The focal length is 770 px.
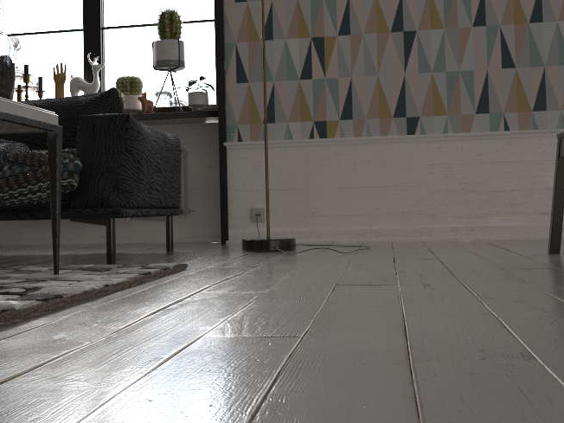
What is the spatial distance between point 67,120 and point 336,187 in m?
1.65

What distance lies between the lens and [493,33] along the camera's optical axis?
4310 millimetres

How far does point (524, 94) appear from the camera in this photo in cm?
429

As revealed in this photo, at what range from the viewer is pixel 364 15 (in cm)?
440

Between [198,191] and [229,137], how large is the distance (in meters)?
0.49

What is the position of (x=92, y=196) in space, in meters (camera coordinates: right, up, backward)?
(-0.73, 0.06, -2.90)

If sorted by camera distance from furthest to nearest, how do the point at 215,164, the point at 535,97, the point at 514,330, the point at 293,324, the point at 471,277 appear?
the point at 215,164 > the point at 535,97 > the point at 471,277 > the point at 293,324 > the point at 514,330

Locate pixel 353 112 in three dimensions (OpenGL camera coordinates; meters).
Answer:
(0.41, 0.57, -4.42)

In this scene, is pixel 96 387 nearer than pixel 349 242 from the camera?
Yes

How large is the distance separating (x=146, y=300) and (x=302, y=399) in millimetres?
913

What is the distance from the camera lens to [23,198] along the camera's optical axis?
2.84m

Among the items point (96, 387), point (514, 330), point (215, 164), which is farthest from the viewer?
point (215, 164)

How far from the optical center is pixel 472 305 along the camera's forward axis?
60.4 inches

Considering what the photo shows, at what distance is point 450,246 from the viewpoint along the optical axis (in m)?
3.66

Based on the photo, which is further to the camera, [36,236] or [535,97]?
[36,236]

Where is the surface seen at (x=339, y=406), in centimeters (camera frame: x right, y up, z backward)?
(6, -20, -79)

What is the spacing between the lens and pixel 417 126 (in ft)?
14.3

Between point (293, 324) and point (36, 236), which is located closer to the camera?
point (293, 324)

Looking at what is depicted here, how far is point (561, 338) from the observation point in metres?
1.14

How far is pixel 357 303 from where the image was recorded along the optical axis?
1598mm

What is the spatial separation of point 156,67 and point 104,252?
1.34 metres

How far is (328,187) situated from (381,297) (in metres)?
2.76

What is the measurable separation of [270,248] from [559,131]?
181 cm
